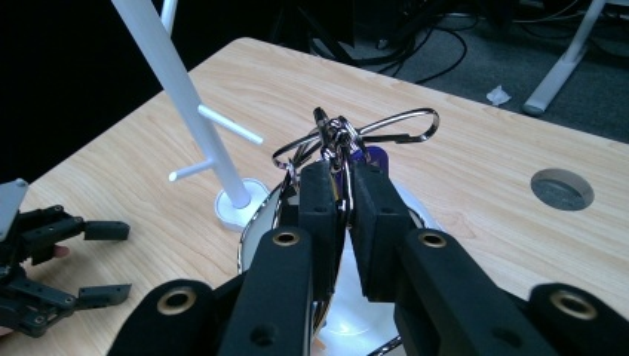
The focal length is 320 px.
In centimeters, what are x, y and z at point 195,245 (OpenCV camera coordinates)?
(-12.2, 6.9, 33.0)

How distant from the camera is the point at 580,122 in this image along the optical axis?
114.6 cm

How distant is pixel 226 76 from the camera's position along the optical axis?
0.518 meters

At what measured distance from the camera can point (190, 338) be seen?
0.163 ft

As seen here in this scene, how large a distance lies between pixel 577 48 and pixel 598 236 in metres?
1.360

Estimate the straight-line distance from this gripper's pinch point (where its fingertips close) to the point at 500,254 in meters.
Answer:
0.226

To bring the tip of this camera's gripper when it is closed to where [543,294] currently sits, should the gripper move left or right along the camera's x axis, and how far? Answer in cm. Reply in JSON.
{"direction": "right", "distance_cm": 3.3}

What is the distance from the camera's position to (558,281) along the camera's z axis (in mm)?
251

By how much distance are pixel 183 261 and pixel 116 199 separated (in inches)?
5.60

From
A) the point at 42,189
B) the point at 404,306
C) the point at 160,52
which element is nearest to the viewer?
the point at 404,306

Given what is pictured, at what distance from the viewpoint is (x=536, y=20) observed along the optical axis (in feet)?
4.968

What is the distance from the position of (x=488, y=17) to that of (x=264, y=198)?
5.111 ft

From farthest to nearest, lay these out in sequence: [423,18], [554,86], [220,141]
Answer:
[423,18] > [554,86] > [220,141]

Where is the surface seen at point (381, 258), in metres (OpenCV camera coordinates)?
(0.017, 0.020, 0.079)

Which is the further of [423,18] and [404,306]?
[423,18]

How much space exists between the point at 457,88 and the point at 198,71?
1167 millimetres

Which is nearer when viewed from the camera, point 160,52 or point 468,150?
point 160,52

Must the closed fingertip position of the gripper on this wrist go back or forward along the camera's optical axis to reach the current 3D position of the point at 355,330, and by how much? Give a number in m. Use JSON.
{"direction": "forward", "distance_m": 0.116}

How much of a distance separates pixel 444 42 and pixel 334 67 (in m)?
1.350

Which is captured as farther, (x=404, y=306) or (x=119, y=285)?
(x=119, y=285)

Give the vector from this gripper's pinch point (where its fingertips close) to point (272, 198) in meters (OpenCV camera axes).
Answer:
(-0.039, 0.008, 0.118)

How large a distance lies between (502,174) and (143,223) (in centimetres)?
38.5

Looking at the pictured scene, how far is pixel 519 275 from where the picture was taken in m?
0.258

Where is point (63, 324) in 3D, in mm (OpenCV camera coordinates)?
(-236, 138, 301)

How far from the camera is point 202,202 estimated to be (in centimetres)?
36.4

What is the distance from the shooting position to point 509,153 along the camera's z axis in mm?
333

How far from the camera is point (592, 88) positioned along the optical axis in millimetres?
1232
